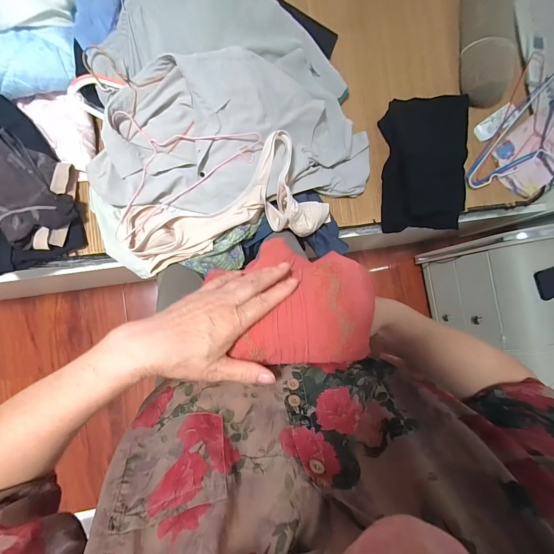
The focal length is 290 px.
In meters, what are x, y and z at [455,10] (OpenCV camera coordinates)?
(0.498, -0.748, 0.842)

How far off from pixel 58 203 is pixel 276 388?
61.4 centimetres

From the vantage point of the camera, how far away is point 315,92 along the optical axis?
754mm

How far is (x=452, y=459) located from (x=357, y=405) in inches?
3.24

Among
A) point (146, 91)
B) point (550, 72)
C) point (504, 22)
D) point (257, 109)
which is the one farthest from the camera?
point (550, 72)

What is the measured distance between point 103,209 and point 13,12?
39.8cm

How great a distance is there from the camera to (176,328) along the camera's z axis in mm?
259

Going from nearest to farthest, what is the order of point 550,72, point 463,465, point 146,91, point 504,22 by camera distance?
point 463,465
point 146,91
point 504,22
point 550,72

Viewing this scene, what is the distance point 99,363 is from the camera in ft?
0.789

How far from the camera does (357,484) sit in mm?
214

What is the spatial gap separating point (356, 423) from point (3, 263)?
733 millimetres

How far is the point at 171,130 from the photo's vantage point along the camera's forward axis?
1.960ft

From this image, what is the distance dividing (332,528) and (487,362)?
258 millimetres

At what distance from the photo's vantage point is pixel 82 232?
0.666 m

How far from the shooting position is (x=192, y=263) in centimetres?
64.7

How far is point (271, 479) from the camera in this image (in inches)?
8.53

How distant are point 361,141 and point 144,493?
831 millimetres

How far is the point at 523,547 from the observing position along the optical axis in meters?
0.177

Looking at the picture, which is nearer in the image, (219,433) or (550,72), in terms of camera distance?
(219,433)

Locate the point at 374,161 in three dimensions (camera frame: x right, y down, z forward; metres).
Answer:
(0.254, -0.303, 0.772)

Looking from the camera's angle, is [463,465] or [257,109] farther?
[257,109]

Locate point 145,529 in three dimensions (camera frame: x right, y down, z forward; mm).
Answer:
(-92, 176, 195)
